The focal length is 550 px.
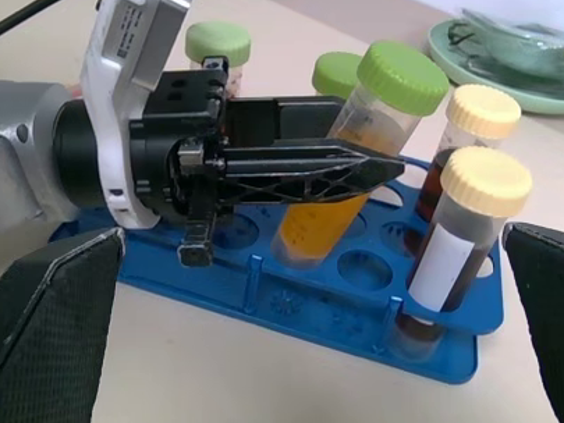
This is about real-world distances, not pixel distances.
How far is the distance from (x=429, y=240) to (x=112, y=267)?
0.578ft

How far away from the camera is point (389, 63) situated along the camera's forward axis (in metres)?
0.203

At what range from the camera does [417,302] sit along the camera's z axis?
10.25 inches

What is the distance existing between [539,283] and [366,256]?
0.641ft

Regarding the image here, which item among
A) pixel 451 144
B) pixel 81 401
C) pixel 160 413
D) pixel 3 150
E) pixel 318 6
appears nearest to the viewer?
pixel 81 401

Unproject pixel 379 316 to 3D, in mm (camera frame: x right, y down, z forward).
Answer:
(50, 54, 287)

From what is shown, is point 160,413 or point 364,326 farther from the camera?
point 364,326

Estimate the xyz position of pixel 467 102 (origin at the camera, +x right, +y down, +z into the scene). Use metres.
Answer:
(0.089, -0.052, 0.267)

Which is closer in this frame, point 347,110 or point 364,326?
point 347,110

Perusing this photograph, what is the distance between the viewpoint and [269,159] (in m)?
0.209

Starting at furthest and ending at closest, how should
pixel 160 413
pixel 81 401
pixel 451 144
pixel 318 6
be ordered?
pixel 318 6 > pixel 451 144 > pixel 160 413 > pixel 81 401

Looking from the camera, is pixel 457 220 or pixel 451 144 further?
pixel 451 144

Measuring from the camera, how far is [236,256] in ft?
0.873

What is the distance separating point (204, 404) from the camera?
0.818 feet

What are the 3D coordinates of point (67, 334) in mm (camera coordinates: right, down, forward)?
(-29, 17, 75)

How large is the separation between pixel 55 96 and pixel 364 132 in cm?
12.6

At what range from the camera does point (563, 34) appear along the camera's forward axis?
590mm

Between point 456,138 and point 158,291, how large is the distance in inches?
6.73

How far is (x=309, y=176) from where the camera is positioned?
0.210 m

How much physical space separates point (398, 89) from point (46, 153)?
136 millimetres

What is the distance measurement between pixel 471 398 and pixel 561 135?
12.89 inches

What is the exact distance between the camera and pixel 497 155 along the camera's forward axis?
0.747 ft

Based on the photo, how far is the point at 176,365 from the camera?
263mm
